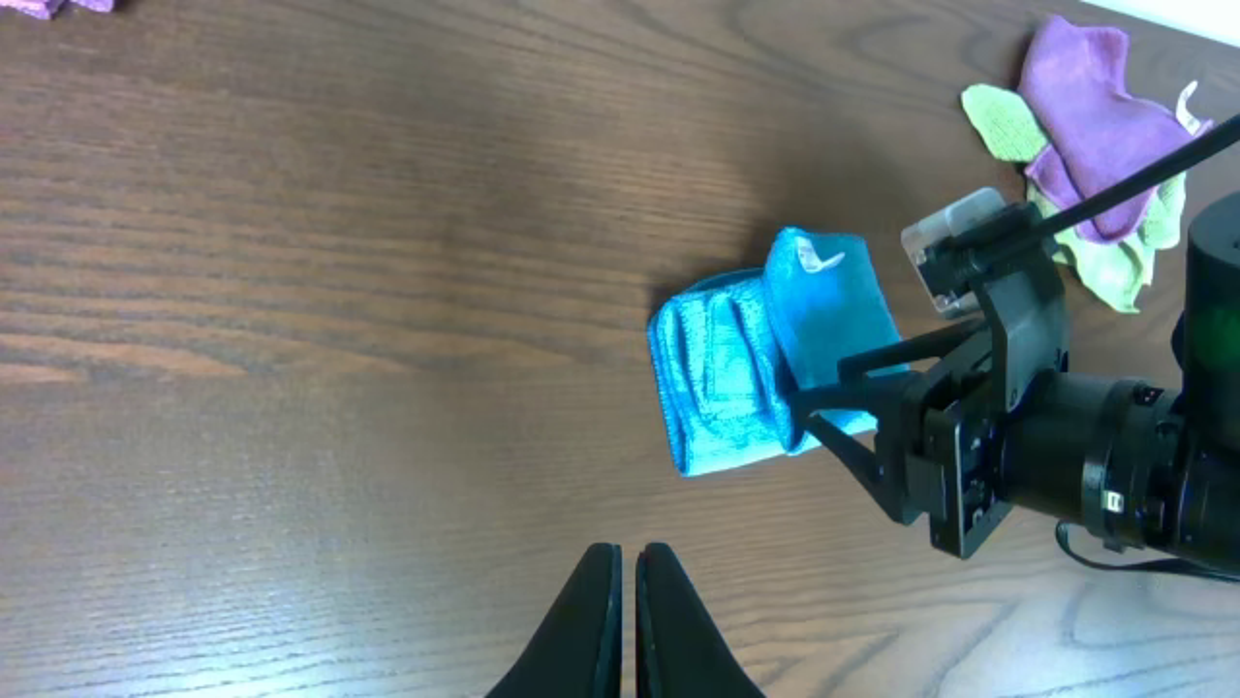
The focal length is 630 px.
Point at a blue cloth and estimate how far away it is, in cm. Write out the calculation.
Location: (756, 332)
Edge pixels: (659, 390), (885, 306)
Size in pixels = √((885 - 659)² + (390 - 306)²) = 241 px
Real size ≈ 14.6 cm
Distance from the camera = focal length × real size / size in pixels = 630 × 14.6 / 241 = 38.2 cm
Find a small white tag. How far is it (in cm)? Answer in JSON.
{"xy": [810, 262], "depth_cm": 36.6}
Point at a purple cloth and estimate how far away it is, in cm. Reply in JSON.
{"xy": [1113, 132], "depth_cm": 48.4}
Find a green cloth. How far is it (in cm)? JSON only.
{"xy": [1113, 268], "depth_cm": 53.8}
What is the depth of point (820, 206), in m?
0.442
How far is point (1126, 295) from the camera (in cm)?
54.3
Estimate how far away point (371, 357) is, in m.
0.313
